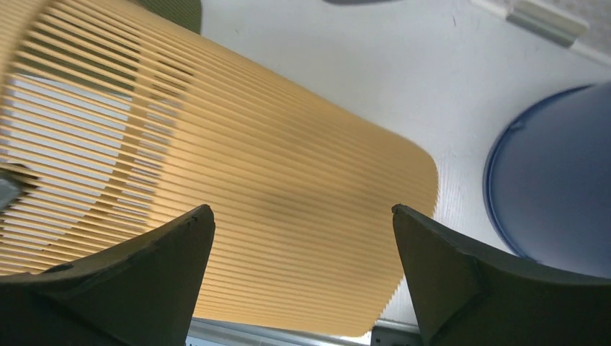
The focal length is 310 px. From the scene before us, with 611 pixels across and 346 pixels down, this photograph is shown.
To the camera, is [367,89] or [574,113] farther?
[367,89]

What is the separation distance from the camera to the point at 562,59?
1.262ft

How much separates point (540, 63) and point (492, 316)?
443mm

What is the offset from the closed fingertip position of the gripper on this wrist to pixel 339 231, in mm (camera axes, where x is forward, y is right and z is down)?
(72, 25, 24)

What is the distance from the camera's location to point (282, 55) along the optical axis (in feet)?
1.542

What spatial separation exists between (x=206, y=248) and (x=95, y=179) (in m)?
0.090

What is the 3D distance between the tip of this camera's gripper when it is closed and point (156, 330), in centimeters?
7.8

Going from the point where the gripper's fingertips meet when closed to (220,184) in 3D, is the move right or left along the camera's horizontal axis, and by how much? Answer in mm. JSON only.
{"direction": "left", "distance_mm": 52}

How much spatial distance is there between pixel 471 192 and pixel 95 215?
408 millimetres

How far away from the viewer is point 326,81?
0.453m

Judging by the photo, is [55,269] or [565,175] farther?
[565,175]

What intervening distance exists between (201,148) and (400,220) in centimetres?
12.4

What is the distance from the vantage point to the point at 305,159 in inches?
8.21

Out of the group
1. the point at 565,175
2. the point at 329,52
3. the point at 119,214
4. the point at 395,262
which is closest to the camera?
the point at 119,214

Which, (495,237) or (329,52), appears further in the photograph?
(329,52)

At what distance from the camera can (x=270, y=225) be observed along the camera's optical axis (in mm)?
207

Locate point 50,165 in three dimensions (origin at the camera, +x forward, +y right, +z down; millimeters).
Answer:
(169, -140, -3)

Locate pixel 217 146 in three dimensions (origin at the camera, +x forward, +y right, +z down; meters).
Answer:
(0.192, -0.055, -0.016)

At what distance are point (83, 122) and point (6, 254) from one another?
0.086 meters

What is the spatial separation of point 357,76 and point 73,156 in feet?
1.191

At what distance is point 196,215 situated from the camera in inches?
5.00

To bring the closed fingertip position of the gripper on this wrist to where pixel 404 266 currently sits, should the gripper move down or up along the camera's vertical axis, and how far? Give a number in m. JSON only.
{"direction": "down", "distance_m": 0.024}

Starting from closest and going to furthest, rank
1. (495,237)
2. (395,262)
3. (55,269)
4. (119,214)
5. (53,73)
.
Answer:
(55,269) < (53,73) < (119,214) < (395,262) < (495,237)

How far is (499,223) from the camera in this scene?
392 millimetres

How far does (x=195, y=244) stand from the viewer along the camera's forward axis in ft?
0.410

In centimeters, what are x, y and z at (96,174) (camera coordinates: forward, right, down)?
(17.7, -12.0, 0.1)

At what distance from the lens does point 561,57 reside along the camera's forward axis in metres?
0.385
